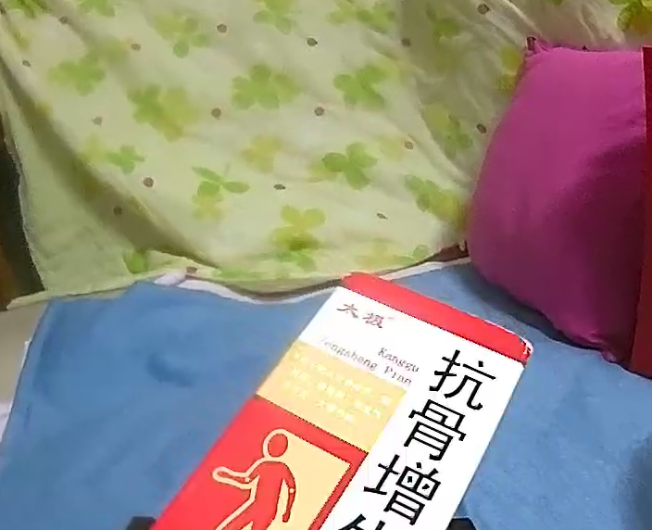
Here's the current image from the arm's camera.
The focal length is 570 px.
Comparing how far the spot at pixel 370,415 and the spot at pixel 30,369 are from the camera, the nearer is the spot at pixel 370,415.
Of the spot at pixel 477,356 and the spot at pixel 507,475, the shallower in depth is the spot at pixel 477,356.
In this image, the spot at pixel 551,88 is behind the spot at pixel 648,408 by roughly 0.216 m.
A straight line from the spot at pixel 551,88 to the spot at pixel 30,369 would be 0.810 m long.
